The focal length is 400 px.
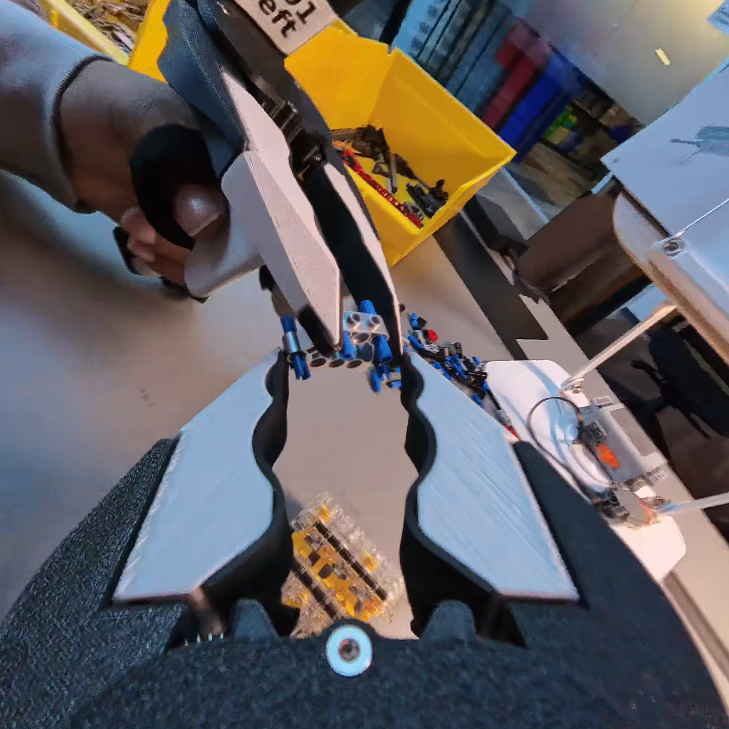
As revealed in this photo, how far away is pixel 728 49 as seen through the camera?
3408 mm

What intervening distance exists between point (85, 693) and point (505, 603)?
60 mm

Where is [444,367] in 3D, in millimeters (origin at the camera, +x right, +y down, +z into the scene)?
(68, 6, 348)

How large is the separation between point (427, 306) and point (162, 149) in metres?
0.301

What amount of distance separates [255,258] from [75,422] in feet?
0.391

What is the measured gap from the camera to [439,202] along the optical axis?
0.583 metres

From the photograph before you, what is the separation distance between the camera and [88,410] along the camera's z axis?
17.9 cm

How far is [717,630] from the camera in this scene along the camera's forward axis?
0.334 metres

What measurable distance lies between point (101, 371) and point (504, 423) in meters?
0.302

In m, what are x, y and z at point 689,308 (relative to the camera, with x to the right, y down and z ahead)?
(0.225, -0.036, 0.292)

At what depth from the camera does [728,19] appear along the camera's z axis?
3392 mm

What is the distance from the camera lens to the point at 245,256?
13.9 cm

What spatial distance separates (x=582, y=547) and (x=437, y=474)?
0.093 feet

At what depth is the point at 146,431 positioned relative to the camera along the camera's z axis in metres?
0.186

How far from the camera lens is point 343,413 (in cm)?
26.1

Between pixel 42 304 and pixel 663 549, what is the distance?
0.507 metres

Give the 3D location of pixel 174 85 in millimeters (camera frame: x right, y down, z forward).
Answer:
(-62, -88, 133)

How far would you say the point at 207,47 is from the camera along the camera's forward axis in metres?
0.143
